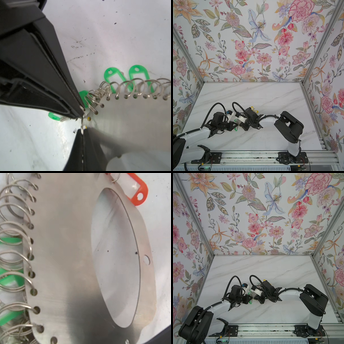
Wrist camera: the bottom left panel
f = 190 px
- between the spot at pixel [5, 271] and the spot at pixel [155, 255] which is further from camera
- The spot at pixel [155, 255].
- The spot at pixel [36, 277] — depth? Roughly is fine.
- Approx. 11 cm.
- Give me the depth of the spot at pixel [125, 210]. Roughly is fine.
- Approx. 20 cm.
- does the spot at pixel [96, 207] sit further than 11 cm away from the lens
- Yes.
- Can you measure the spot at pixel [95, 323] to the spot at pixel [36, 277]? Roughly is fine.
- Approx. 5 cm.
- How much is the distance from the spot at pixel [156, 323] to the spot at pixel [155, 255]? Roughly is fine.
- Approx. 7 cm.
- what is distance of the spot at pixel [95, 323] to the camera
Roughly is fine.
- Approx. 13 cm.
- Tell me how far into the scene the spot at pixel [156, 323] sits, measured from the camera. Roughly is fine.
- Approx. 18 cm.
